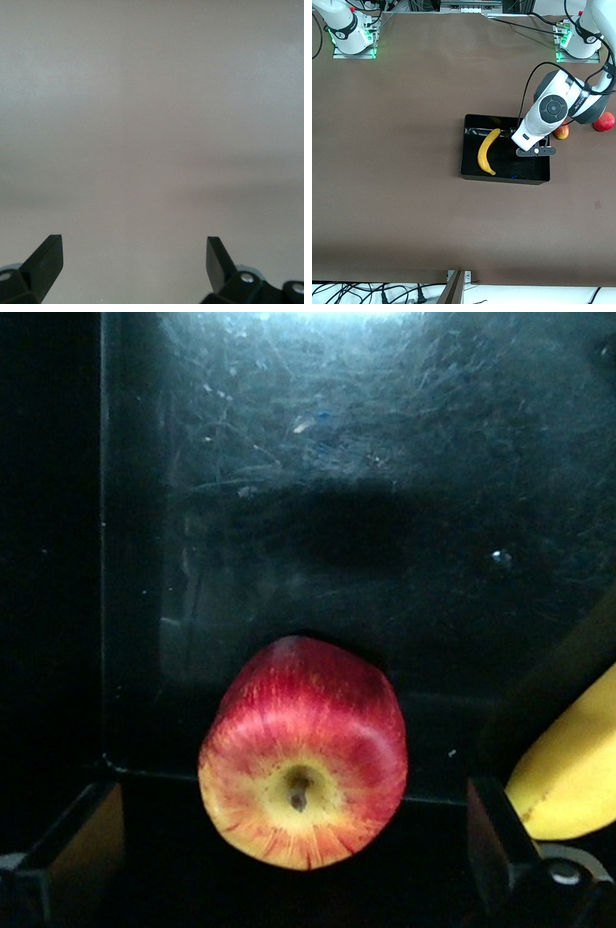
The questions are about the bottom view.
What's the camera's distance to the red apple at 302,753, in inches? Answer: Approx. 6.8 in.
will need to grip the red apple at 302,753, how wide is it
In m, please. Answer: Approx. 0.063 m.
